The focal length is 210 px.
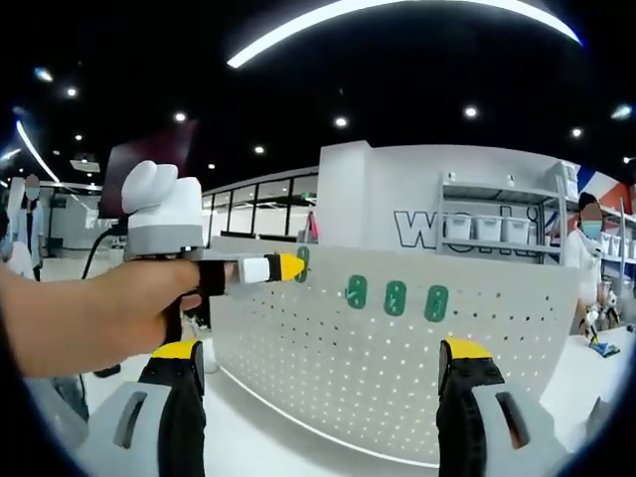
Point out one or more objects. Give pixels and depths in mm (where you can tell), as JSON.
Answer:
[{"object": "white table", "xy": [268, 437]}, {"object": "white perforated mounting plate", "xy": [397, 348], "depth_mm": 234}]

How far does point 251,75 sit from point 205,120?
1.438m

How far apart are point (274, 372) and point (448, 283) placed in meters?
0.345

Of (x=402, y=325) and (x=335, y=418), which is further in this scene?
(x=335, y=418)

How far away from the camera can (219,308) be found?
0.458 m

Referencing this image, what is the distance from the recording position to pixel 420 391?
210mm

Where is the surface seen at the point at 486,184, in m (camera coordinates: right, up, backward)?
(1.621, 0.606, -1.526)

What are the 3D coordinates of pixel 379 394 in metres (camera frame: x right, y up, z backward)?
(0.084, -0.215, -0.242)

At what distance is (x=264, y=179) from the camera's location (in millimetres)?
4659

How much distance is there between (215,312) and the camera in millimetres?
472

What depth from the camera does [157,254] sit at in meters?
0.119

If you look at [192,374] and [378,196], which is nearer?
[192,374]

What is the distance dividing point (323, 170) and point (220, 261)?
116.50 inches

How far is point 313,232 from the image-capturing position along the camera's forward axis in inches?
110.35

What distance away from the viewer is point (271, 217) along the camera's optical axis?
174.13 inches

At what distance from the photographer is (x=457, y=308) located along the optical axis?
198 mm

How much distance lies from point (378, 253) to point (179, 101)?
3.720 metres

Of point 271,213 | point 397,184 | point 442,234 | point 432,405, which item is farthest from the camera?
point 271,213
